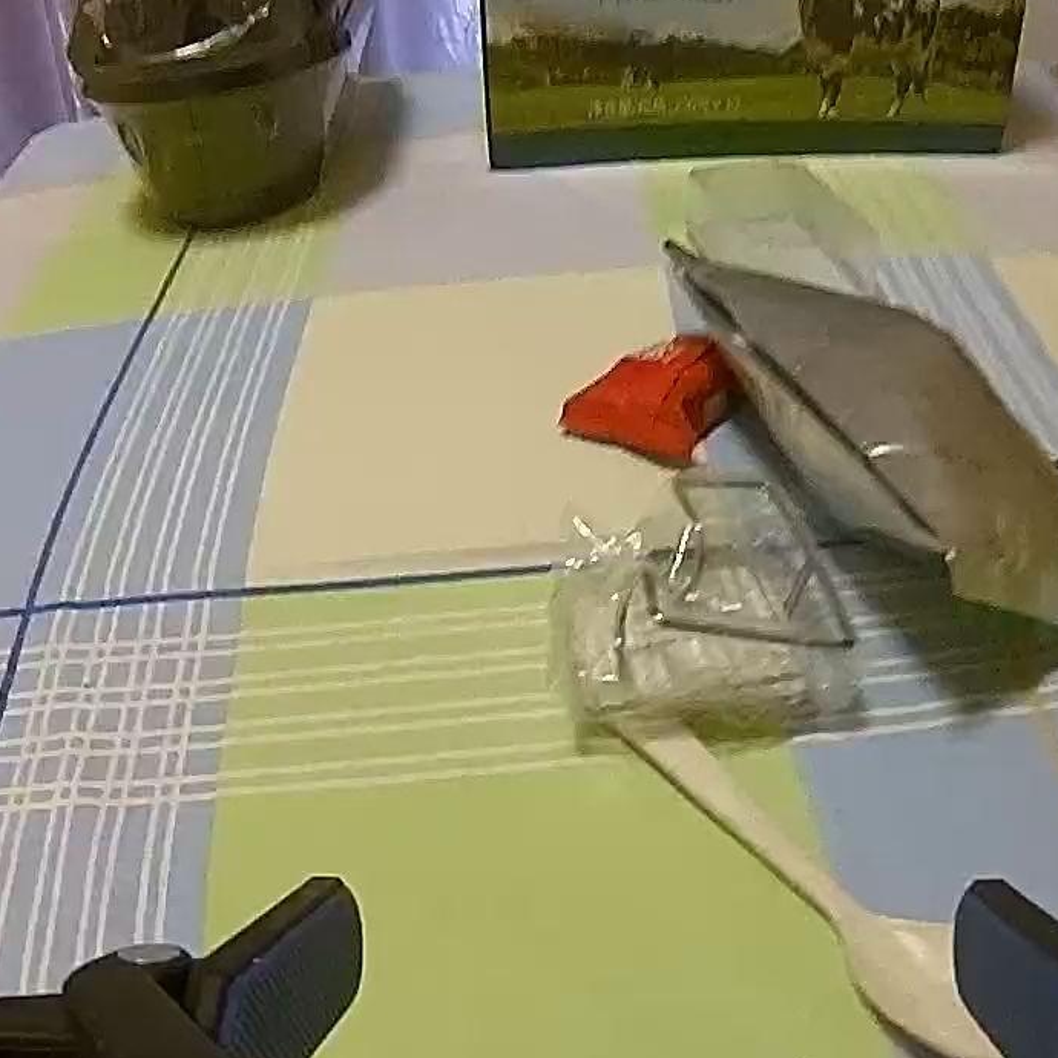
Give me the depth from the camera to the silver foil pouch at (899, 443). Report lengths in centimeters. 29 centimeters.
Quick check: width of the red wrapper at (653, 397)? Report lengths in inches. 2 inches.
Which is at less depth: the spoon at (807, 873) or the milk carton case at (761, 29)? The spoon.
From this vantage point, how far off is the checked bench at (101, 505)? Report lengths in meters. 0.35 meters.
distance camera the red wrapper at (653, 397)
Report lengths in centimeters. 36 centimeters.
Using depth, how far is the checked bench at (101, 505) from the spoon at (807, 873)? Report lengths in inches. 10 inches.
